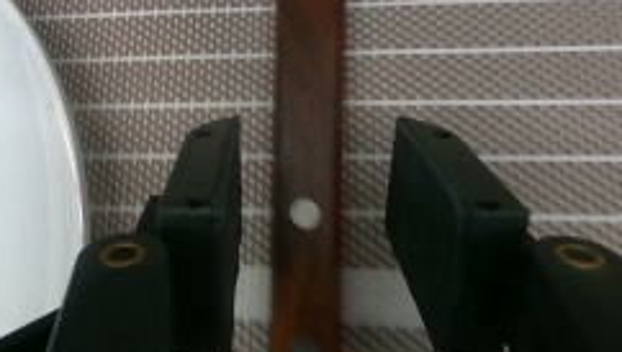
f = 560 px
What depth would a depth sensor at the camera report for the striped mat at (x=553, y=26)? -> approx. 13.1 cm
What is the distance between the camera and the wooden-handled utensil? -> approx. 11.8 cm
